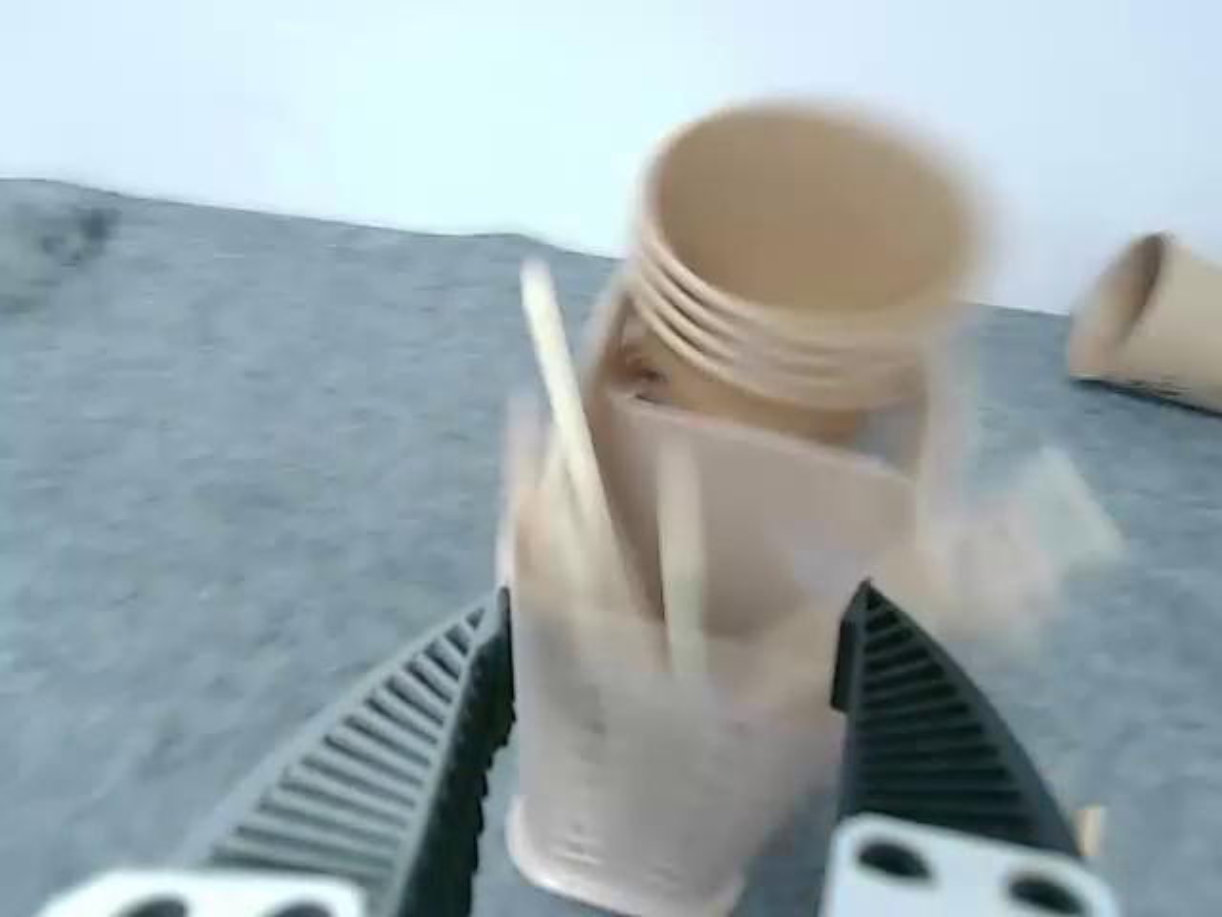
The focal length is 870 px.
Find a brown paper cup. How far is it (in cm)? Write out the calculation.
Position in the image: (1148, 325)
Endpoints: (1142, 389), (1177, 242)
Apparent span = √((1177 − 1142)² + (389 − 242)²) = 151 px
Physical span ≈ 6.5 cm
Distance = focal length × physical span ÷ apparent span = 870 × 6.5 ÷ 151 = 37.5 cm
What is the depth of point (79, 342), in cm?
32.0
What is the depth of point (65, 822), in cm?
23.0
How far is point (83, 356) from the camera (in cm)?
31.8
